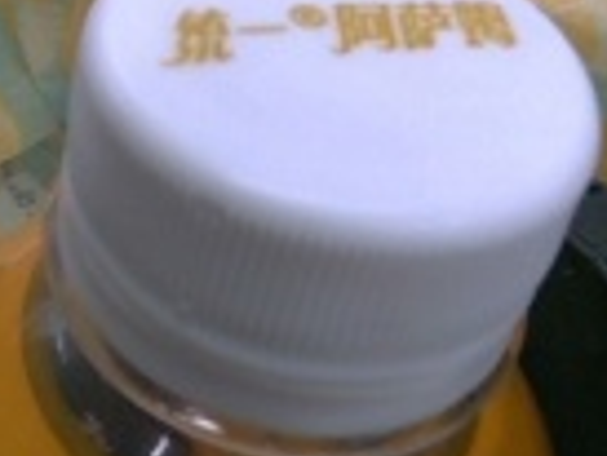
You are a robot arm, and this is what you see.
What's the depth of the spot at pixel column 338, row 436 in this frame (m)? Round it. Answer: 0.07 metres
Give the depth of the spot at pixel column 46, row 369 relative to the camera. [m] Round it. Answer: 0.07 metres
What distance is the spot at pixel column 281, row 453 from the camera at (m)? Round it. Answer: 0.07 metres
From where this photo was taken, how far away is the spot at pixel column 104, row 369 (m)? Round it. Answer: 0.07 metres
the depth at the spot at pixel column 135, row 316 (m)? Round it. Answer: 0.06 metres
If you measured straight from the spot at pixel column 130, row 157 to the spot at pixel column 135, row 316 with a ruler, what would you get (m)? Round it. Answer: 0.01 metres
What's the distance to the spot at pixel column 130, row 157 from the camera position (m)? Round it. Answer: 0.06 metres
